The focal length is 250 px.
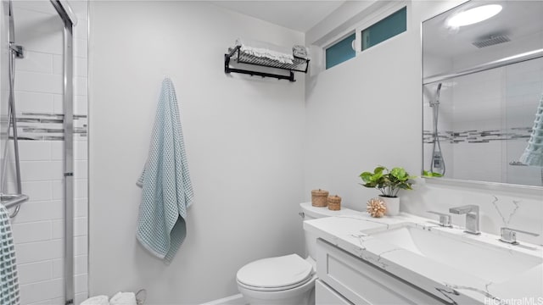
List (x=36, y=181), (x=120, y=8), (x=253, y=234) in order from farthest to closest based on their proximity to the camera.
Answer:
1. (x=253, y=234)
2. (x=120, y=8)
3. (x=36, y=181)

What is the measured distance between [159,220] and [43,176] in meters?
0.64

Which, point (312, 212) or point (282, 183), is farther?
point (282, 183)

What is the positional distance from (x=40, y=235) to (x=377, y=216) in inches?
70.4

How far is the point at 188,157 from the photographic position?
5.87 feet

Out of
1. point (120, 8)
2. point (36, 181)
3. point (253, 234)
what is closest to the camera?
point (36, 181)

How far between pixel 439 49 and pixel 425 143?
463mm

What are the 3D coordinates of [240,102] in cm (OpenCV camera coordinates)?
(-24, -39, 197)

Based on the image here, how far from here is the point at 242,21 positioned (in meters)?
1.99

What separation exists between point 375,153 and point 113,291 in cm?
183

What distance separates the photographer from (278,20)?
6.78ft

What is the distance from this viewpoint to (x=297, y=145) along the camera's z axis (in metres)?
2.23

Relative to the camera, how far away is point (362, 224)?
1.17m

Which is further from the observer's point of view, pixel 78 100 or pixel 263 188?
pixel 263 188

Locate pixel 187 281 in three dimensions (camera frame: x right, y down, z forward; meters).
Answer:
(-0.58, 0.90, 1.77)

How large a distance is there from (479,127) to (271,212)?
1473 mm

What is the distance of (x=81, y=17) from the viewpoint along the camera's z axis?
4.91ft

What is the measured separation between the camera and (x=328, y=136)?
198 cm

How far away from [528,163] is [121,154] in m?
1.92

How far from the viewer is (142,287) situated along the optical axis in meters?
1.64

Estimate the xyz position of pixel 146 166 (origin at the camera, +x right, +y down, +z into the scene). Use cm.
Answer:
(-79, 9, 160)

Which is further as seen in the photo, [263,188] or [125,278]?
[263,188]

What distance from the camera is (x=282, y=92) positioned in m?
2.15
